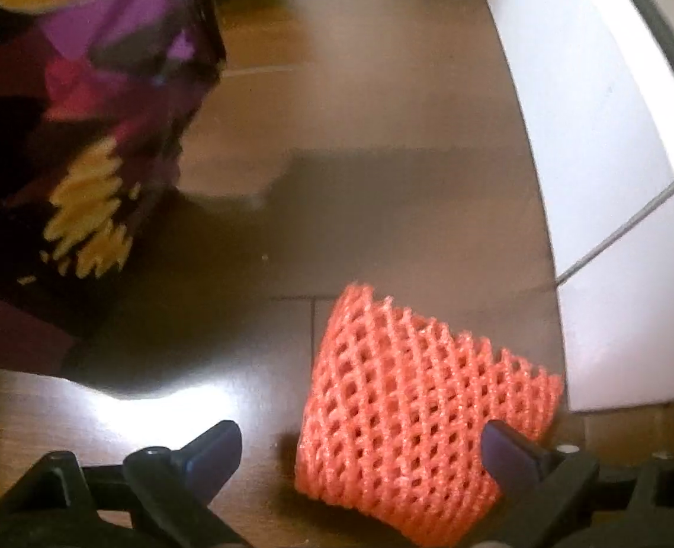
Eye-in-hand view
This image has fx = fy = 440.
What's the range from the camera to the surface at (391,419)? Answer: 6 in
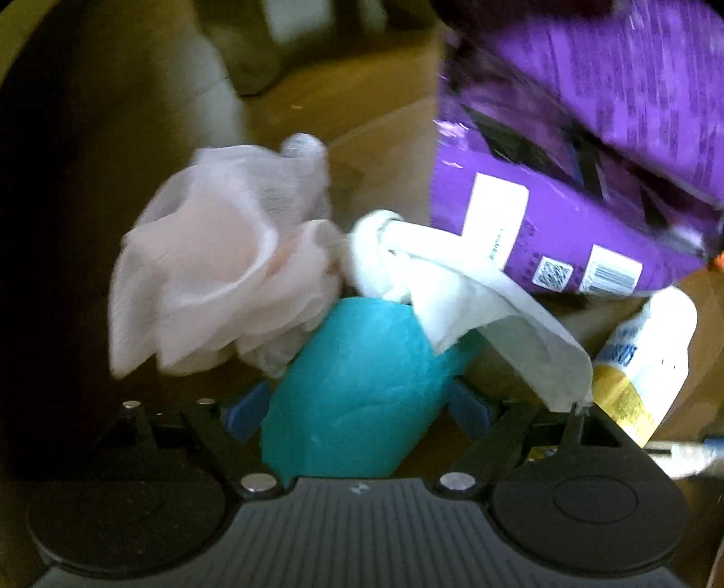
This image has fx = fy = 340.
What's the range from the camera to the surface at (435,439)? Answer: 7 in
